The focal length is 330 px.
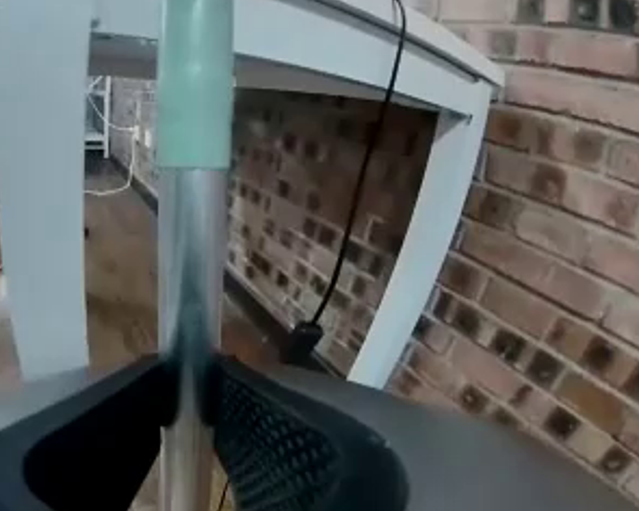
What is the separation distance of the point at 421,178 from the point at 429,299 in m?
0.214

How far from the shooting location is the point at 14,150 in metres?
0.108

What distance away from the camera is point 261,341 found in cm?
96.8

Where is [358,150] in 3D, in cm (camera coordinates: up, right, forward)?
(21.1, 8.7, 68.2)

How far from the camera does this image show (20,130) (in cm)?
10.6

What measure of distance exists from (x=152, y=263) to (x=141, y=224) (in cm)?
38.0

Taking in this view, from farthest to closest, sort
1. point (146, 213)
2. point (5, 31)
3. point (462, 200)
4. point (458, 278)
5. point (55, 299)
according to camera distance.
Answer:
point (146, 213) > point (458, 278) > point (462, 200) > point (55, 299) > point (5, 31)

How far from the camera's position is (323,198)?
30.19 inches

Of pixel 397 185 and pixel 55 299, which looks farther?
pixel 397 185

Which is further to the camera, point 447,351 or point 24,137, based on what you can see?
point 447,351

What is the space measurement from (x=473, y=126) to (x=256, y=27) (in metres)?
0.362

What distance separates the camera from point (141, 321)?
862 mm

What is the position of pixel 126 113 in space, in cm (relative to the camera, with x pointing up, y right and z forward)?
(96.3, -125.7, 180.7)

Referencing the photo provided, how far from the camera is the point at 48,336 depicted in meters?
0.167

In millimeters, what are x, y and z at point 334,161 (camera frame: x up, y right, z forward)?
(203, 40, 726)

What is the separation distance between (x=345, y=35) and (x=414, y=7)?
1.452ft

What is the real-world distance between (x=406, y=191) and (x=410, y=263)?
160 mm

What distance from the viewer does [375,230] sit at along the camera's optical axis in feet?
2.264

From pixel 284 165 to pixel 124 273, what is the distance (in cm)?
70.0

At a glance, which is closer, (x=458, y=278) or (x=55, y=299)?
(x=55, y=299)

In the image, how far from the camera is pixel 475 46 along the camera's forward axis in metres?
0.487

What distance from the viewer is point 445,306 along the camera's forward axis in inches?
24.22

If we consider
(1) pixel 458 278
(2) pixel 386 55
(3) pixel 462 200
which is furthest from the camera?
(1) pixel 458 278
